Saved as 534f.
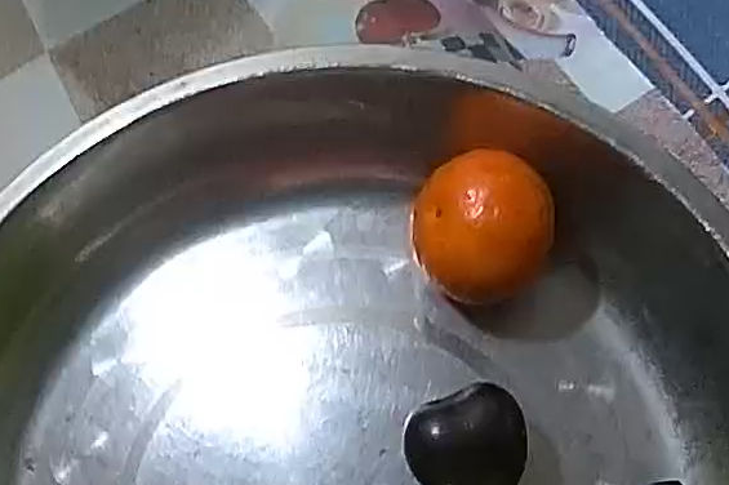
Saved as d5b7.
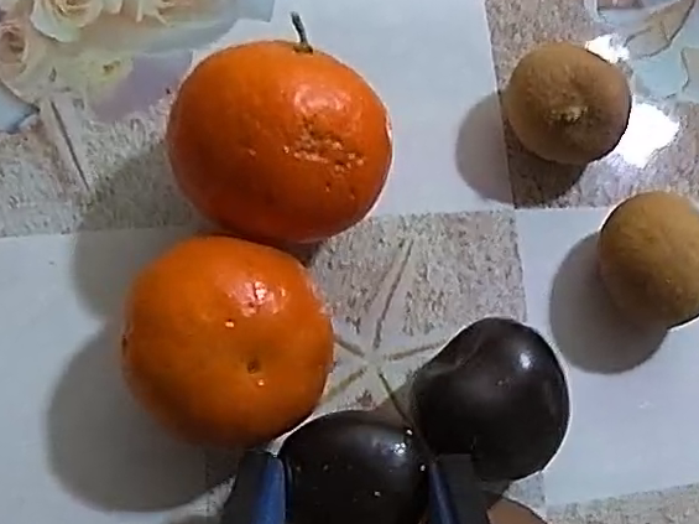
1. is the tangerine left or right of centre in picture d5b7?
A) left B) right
A
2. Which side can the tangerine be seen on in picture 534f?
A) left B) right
B
